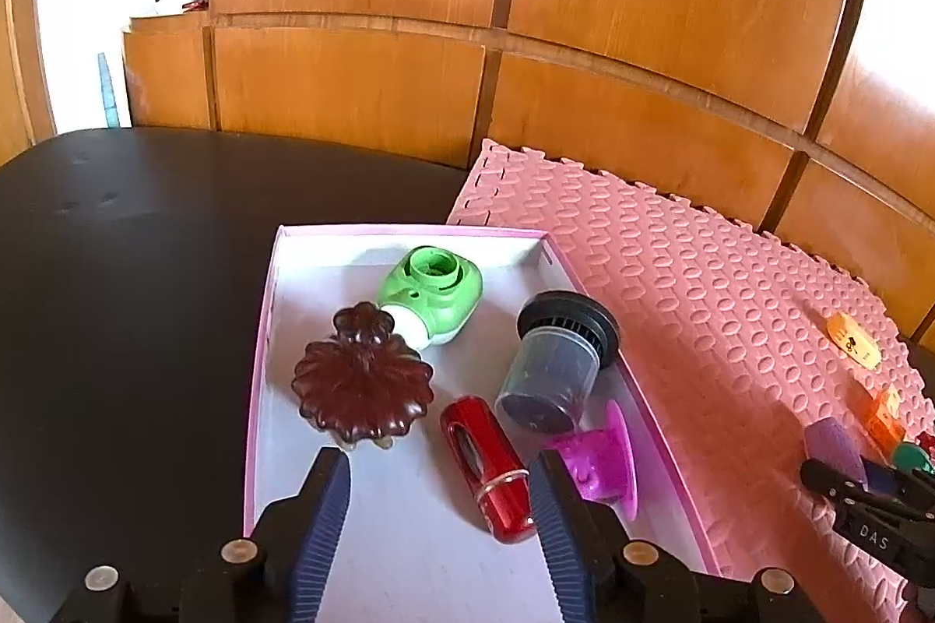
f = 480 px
**Which way should I push the magenta strainer to get it closer to the brown flower-shaped lid: left or right, from the camera's view?**
left

**If this photo is mirrored horizontally, which side of the dark grey filter cup will the brown flower-shaped lid be on, right or left?**
right

